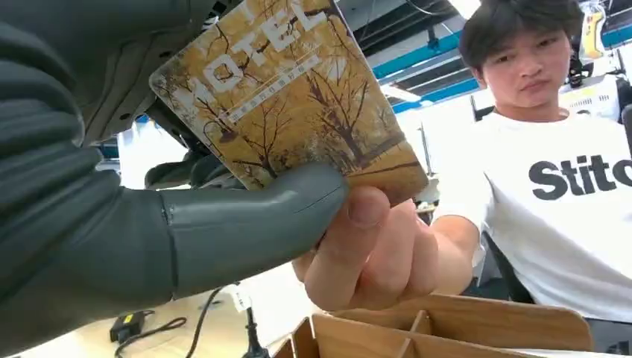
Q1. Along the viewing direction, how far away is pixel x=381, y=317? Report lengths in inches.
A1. 9.8 in

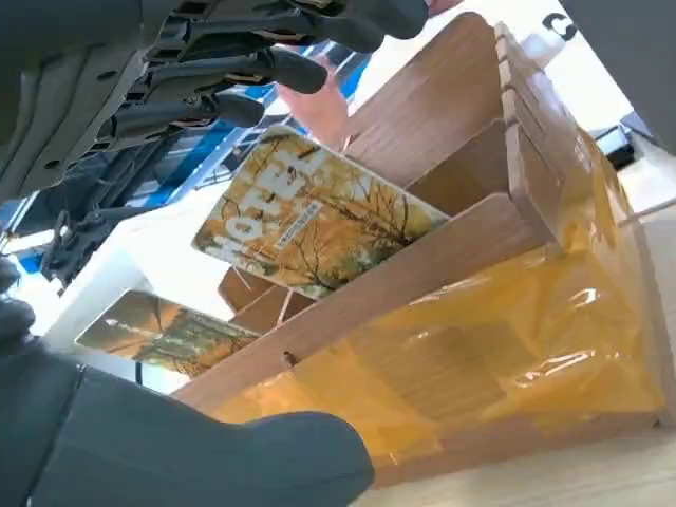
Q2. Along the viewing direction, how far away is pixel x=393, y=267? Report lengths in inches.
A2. 5.1 in

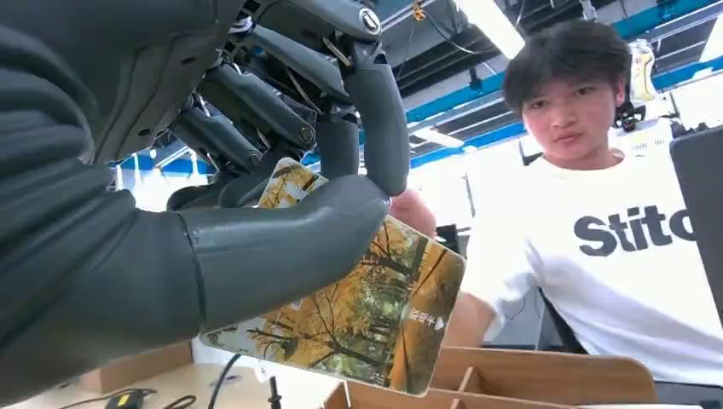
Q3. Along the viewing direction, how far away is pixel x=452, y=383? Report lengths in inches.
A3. 9.7 in

